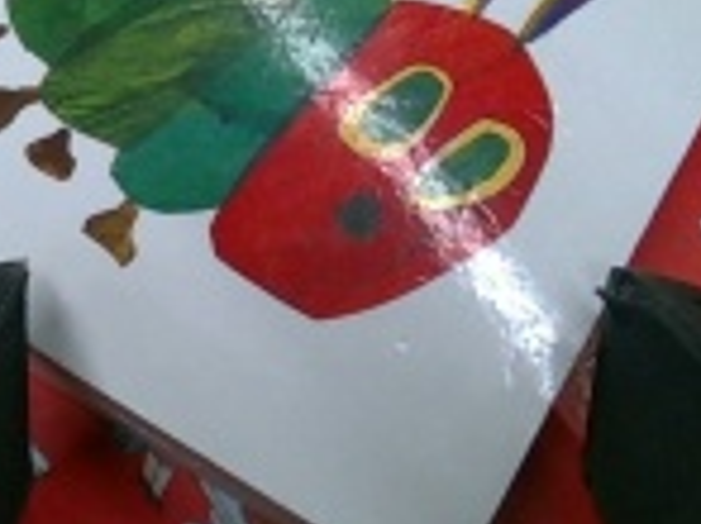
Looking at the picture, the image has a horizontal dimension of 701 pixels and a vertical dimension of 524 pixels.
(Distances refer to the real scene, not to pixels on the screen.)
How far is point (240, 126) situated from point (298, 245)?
0.046ft

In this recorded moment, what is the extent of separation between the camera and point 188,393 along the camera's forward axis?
0.293 feet

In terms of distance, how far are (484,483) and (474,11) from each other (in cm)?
4.9

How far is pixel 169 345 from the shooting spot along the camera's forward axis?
0.09 metres

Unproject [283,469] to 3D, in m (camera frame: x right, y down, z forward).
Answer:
(-0.006, 0.018, 0.088)

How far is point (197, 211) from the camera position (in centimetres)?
9.7

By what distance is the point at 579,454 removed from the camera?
9.9 cm

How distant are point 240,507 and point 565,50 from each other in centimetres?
5.7

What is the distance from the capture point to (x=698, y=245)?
123 mm

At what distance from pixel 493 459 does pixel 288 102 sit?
0.04 metres

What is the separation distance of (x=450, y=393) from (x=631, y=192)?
0.03 m

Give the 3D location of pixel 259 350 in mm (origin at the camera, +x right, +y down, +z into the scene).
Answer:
(-8, 8, 92)

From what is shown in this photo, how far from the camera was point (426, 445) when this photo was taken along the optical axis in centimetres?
9.0

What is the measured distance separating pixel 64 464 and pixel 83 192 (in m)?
0.03

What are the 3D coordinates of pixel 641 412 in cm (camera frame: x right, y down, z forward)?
(2.3, 1.2, 8.7)

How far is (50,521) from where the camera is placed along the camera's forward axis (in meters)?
0.10

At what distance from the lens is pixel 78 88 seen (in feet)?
0.33

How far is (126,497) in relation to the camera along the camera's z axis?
0.10m
